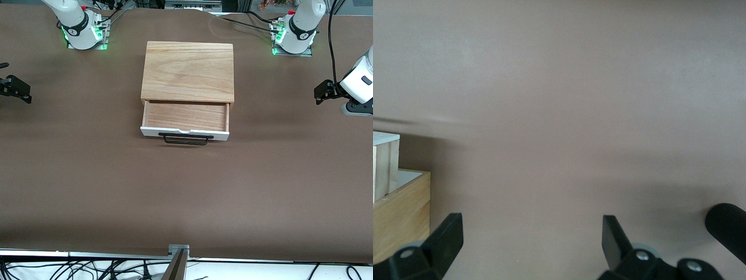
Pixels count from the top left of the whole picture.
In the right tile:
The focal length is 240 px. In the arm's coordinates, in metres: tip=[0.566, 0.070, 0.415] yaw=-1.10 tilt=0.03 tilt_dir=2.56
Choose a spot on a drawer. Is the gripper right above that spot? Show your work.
Drawer: at (377, 163)
Spot straight below the gripper: (548, 135)
Gap right in the image: about -0.303 m
Gap up in the image: about -0.022 m
Image right, in the arm's axes = (cos(yaw), sin(yaw)) = (cos(-1.10), sin(-1.10)) = (0.454, -0.891)
Image up, in the arm's axes = (-sin(yaw), cos(yaw)) = (0.891, 0.454)
Move = gap right * image right + gap up * image up = -0.303 * (0.454, -0.891) + (-0.022) * (0.891, 0.454) = (-0.157, 0.260) m
New position = tip + move = (0.566, 0.070) + (-0.157, 0.260) = (0.409, 0.330) m
Length of the move = sqrt((-0.157)^2 + 0.260^2) = 0.304 m
Lined up (within 0.02 m)? 0.304 >= 0.02, so no
